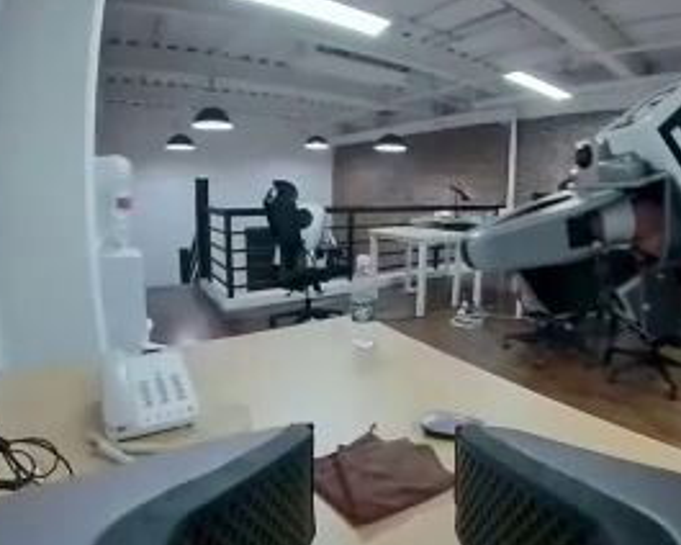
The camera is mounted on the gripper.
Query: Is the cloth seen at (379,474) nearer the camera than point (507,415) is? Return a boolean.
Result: True
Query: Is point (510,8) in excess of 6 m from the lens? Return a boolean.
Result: False
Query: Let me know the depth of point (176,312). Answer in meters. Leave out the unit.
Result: 3.707
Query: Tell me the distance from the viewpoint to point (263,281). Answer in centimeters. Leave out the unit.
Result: 373.2
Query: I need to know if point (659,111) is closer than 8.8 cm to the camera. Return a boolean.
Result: False
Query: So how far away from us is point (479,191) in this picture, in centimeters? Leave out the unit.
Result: 495.6
